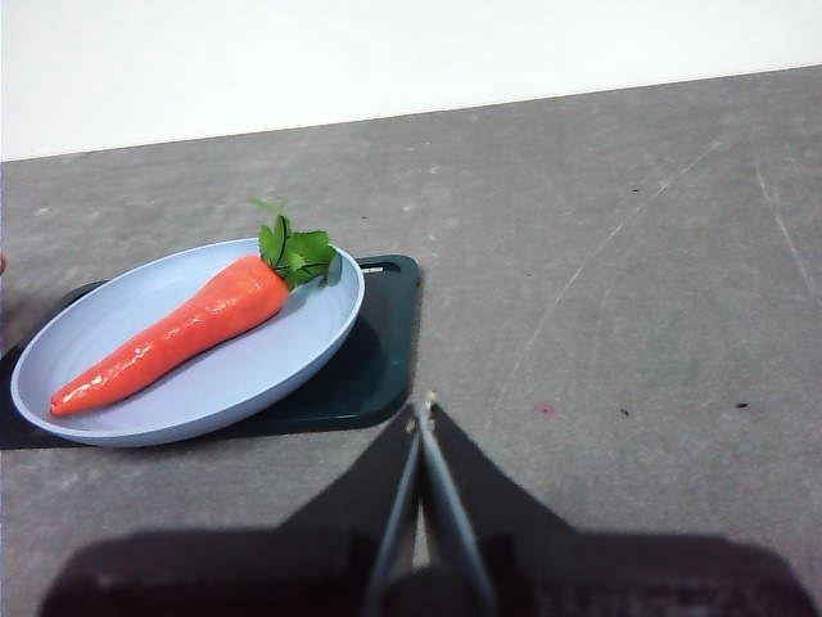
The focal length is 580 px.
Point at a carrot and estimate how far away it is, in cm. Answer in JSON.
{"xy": [174, 337], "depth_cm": 32.2}
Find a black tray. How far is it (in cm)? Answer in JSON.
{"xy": [387, 348], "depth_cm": 33.1}
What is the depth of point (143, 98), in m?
0.737
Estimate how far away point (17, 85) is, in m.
0.736
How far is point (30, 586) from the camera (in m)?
0.241
